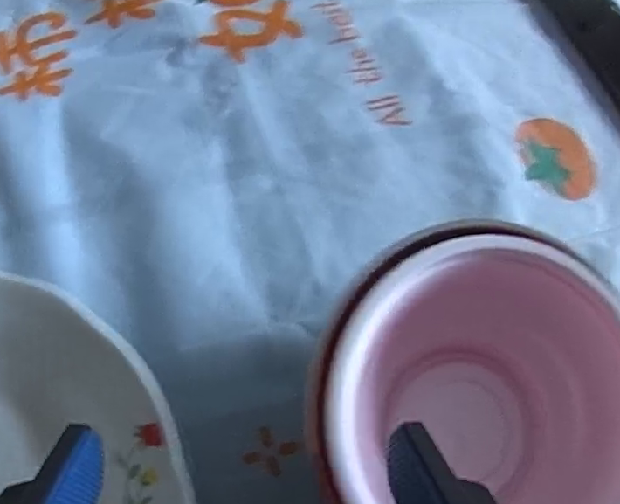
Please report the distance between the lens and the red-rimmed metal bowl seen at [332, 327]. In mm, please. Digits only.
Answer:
158
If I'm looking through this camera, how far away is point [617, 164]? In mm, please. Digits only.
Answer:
277
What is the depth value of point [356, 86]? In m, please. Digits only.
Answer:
0.276
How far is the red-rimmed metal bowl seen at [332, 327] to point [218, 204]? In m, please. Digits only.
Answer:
0.103
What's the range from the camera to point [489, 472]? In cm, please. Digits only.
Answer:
19.0
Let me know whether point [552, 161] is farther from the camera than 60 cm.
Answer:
No
